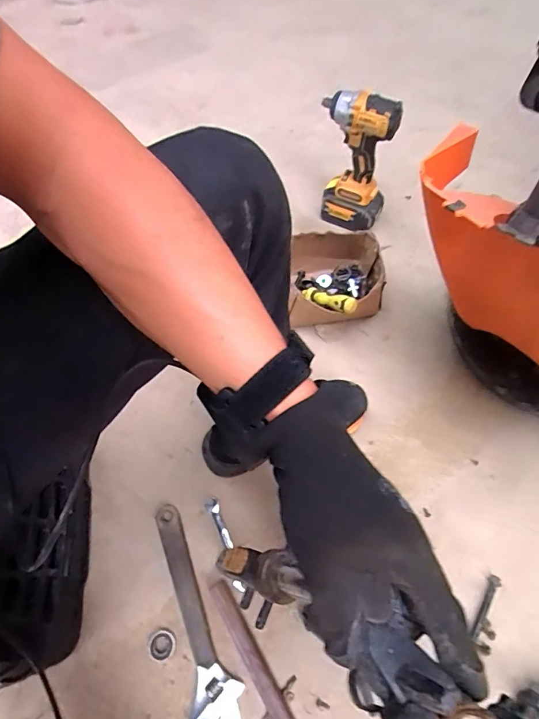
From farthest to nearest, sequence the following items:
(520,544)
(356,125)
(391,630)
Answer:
(356,125)
(520,544)
(391,630)

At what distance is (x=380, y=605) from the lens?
251mm

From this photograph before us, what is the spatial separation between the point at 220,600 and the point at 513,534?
1.448 ft

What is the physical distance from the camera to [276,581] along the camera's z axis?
0.369 m

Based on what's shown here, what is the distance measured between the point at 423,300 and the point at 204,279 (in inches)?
27.46

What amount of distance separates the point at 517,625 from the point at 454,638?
1.606 ft

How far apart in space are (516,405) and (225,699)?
1.999 feet

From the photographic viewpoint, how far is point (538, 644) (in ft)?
1.894

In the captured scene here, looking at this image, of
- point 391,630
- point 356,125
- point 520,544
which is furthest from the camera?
point 356,125

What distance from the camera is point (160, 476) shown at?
0.668 m

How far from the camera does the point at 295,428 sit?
0.773ft

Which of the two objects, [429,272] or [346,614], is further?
[429,272]

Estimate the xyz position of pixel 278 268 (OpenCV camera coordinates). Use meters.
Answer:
(0.008, -0.084, 0.387)

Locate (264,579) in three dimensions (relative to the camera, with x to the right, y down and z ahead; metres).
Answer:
(-0.004, 0.194, 0.377)

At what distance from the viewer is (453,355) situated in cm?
75.7

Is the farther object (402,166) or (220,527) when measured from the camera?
(402,166)

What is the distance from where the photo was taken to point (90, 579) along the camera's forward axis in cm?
60.2

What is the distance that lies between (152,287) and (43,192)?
74 millimetres

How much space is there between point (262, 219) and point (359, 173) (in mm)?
601

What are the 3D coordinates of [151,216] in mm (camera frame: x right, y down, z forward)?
(-63, -76, 223)

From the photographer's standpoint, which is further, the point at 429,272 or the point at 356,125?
the point at 429,272

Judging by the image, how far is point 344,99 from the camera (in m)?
0.750

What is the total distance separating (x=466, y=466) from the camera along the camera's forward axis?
26.88 inches
